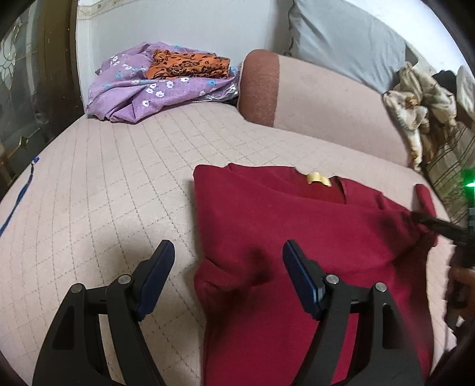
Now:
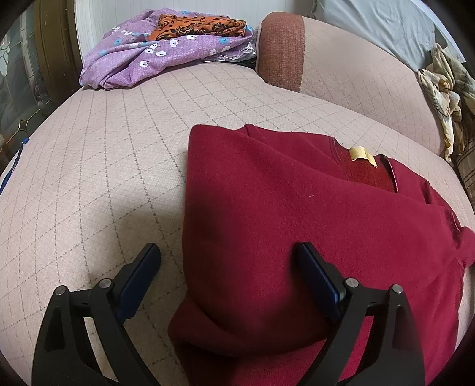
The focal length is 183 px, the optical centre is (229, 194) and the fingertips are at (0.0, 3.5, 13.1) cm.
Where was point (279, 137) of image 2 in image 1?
[252, 171]
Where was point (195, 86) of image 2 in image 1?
[188, 126]
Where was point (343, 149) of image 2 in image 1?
[301, 175]
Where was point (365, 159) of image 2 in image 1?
[318, 181]
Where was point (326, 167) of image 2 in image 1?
[288, 189]
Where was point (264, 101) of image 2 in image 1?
[243, 139]
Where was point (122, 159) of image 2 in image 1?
[142, 186]
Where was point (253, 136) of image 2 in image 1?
[235, 172]
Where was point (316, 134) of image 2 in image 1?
[280, 167]
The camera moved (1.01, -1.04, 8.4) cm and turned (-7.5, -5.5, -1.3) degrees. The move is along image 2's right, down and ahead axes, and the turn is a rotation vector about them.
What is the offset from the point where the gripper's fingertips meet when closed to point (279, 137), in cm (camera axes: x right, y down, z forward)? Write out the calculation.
Match in image 1: (252, 171)
Lens distortion: small
With the camera's turn undone = (252, 171) rotated by (7.5, 5.5, 1.3) degrees = (272, 146)
Disparity in y = 146 − 137 = 9 px, too small to triangulate
Depth ≈ 17.1 cm
Right of the camera ≈ 5.0 cm
Down from the camera ≈ -5.6 cm
From the fingertips = (right, down, depth) − fingertips = (5.0, -5.6, 17.1) − (0.0, 3.5, 13.1) = (5.0, -9.1, 4.0) cm
Would the fingertips close on that exact spot? no
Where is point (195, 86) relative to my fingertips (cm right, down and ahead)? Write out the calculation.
Match in image 1: (188, 126)
Lens distortion: too large to triangulate
Depth ≈ 27.2 cm
Right of the camera ≈ -5.8 cm
Down from the camera ≈ -18.6 cm
From the fingertips = (right, down, depth) − fingertips = (-5.8, -18.6, 27.2) − (0.0, 3.5, 13.1) = (-5.8, -22.1, 14.1) cm
Would the fingertips close on that exact spot? no
